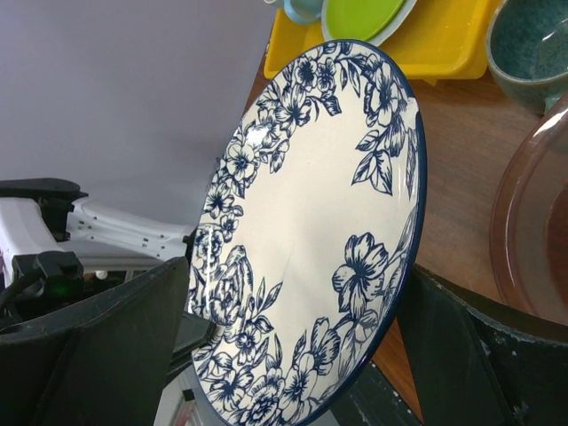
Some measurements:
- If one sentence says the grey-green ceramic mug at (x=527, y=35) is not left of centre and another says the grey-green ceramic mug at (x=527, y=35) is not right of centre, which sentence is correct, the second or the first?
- the first
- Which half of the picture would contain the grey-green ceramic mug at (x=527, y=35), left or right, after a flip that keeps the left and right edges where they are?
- right
